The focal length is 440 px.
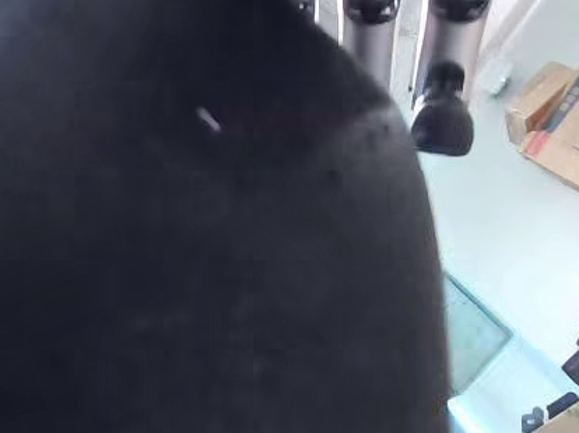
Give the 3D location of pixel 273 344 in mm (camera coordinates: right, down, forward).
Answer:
(-2, 18, 60)

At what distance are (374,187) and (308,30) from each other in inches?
1.11

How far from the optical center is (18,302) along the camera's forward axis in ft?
0.198

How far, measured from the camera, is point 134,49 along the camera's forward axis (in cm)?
6.7

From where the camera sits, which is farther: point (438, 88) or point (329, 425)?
point (438, 88)

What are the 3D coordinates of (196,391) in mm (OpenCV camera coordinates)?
(-12, 22, 55)

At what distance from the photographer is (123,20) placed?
69 millimetres

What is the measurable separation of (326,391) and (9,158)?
53 millimetres

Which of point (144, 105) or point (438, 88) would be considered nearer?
point (144, 105)

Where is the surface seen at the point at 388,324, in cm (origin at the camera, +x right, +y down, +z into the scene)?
(1.5, 1.7, 6.6)

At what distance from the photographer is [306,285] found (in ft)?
0.210

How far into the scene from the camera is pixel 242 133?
67 mm

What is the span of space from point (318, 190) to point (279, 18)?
0.093ft

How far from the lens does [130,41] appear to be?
0.067 m

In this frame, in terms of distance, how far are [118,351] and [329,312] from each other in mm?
29

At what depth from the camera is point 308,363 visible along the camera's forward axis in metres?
0.061

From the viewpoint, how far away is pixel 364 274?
0.068m

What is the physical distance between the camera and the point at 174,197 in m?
0.062

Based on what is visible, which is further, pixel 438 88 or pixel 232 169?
pixel 438 88

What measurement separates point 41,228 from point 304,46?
0.155 ft
